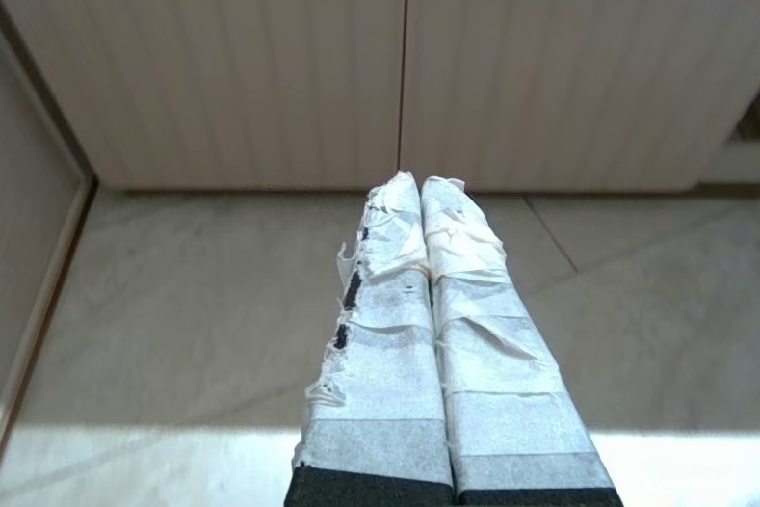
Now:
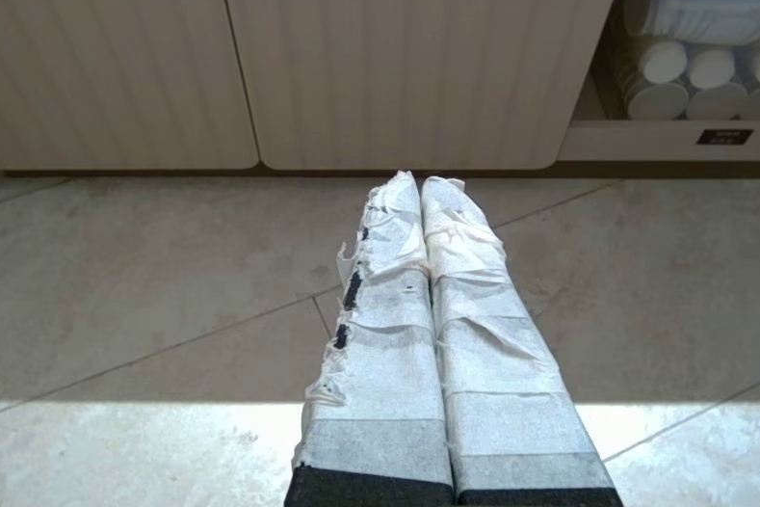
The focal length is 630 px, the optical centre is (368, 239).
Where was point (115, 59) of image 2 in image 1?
[275, 79]
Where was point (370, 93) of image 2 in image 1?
[527, 114]
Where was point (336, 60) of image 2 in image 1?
[502, 82]
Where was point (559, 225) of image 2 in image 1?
[697, 247]
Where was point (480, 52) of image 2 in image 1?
[650, 75]
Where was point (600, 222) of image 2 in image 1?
[739, 244]
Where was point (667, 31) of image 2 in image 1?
out of view
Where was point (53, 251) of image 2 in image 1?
[184, 272]
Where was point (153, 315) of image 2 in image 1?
[297, 340]
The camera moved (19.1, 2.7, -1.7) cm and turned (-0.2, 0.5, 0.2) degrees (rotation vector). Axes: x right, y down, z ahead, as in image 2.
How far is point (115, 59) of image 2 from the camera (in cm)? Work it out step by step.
In image 1: (275, 79)
Lens distortion: small
Without the rotation = (275, 79) rotated by (0.2, -0.5, -0.2) degrees = (269, 77)
Shift in x = 269 - 115 = 154 px
Pixels from centre = 269 - 368 = -99 px
Depth = (focal length * move right - pixels from centre * move ahead) / shift = (630 * 19.1 - (-99) * (-1.7)) / 154 = (12033 - 168.3) / 154 = 11864.7 / 154 = 77.0 cm
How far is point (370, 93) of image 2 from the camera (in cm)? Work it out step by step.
In image 1: (527, 114)
Lens distortion: small
Without the rotation = (527, 114) rotated by (0.2, -0.5, -0.2) degrees = (521, 111)
Shift in x = 521 - 370 = 151 px
Pixels from centre = 521 - 368 = 153 px
Depth = (focal length * move right - pixels from centre * move ahead) / shift = (630 * 19.1 - 153 * (-1.7)) / 151 = (12033 - (-260.1)) / 151 = 12293.1 / 151 = 81.4 cm
